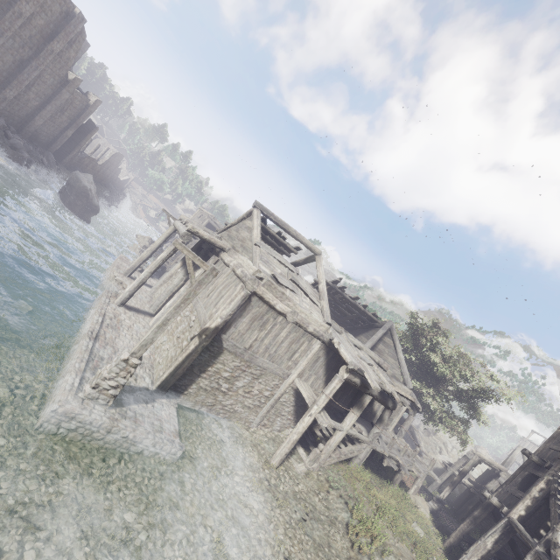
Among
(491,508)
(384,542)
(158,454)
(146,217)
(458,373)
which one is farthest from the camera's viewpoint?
(146,217)

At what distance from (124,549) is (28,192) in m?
27.0

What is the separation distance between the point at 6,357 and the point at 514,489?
2069 cm

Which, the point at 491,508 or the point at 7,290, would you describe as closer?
the point at 7,290

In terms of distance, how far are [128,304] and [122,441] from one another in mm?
8420

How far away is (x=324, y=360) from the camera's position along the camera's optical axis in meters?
14.1

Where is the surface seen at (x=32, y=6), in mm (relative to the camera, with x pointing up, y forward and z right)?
(20859, 21359, -18856)

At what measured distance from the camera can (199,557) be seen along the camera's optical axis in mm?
6660

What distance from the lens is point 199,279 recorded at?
8.31 meters

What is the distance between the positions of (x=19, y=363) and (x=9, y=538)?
496 cm

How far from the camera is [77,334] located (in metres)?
11.0

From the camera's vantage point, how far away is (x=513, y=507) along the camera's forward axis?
11820mm

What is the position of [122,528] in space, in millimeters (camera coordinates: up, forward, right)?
(-5506, 6215, -3506)

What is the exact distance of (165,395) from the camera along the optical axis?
10781mm

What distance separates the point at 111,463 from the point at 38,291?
348 inches

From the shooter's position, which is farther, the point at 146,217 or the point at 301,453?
the point at 146,217

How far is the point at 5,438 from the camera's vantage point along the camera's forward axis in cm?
623

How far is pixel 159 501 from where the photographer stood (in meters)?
7.12

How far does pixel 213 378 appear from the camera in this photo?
460 inches

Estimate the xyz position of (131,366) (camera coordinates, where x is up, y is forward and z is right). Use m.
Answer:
(-2.53, 8.22, -4.35)

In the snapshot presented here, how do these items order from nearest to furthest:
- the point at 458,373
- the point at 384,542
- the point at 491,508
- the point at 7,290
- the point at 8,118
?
the point at 384,542
the point at 7,290
the point at 491,508
the point at 458,373
the point at 8,118

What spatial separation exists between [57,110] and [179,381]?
36.9 m

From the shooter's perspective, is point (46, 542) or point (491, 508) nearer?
point (46, 542)
